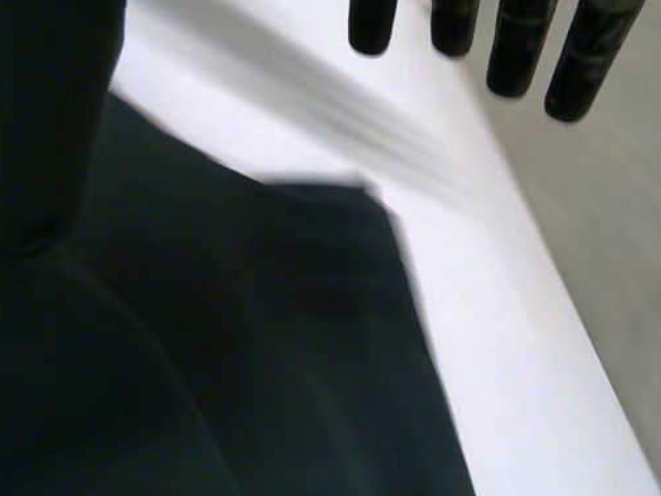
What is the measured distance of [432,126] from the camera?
1.850 feet

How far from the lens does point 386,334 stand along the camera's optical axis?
28.3 centimetres

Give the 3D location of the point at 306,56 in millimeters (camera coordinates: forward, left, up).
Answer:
(429, 20, 160)

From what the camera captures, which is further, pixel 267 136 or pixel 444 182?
pixel 444 182

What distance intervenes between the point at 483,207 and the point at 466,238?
0.10 meters

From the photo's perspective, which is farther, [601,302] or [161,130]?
[601,302]

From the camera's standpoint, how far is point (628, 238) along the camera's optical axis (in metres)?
0.60

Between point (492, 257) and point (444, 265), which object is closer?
point (444, 265)

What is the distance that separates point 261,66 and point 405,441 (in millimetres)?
269

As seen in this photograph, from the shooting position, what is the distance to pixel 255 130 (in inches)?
12.80

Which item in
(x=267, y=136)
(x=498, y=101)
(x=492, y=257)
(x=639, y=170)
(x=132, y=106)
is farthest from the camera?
(x=498, y=101)

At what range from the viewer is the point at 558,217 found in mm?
673

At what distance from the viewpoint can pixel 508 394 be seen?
385mm

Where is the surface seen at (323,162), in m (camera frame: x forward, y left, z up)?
(0.361, 0.004, 0.060)

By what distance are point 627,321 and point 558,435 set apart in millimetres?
249

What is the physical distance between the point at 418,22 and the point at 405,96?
0.25 metres

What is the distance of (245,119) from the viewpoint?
0.32m

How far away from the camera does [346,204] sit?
0.34 meters

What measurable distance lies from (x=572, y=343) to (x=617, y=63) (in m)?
0.38

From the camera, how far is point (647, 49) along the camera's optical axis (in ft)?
2.07

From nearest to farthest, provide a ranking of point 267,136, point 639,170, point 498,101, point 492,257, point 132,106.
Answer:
point 132,106, point 267,136, point 492,257, point 639,170, point 498,101

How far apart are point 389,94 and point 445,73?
26.2cm

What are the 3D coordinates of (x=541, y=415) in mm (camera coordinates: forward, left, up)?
(408, -169, -134)
